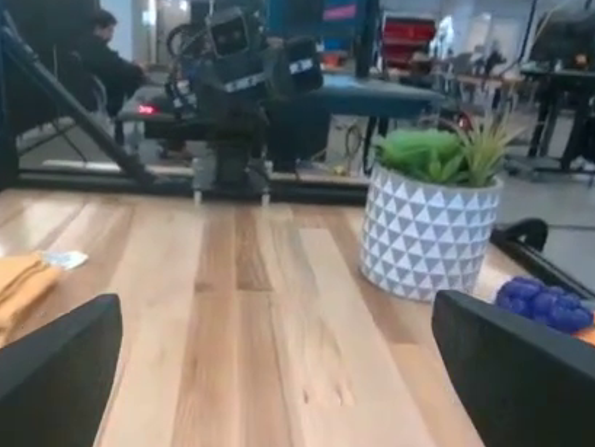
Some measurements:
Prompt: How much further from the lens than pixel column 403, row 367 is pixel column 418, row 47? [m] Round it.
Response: 4.4

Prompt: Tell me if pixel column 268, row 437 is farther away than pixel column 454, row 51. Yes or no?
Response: no

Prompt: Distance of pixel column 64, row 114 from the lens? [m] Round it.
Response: 0.7

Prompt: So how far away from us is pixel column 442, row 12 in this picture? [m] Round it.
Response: 4.7

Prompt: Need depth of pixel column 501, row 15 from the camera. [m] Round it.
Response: 4.6

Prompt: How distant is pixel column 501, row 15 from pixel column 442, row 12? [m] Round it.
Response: 0.5

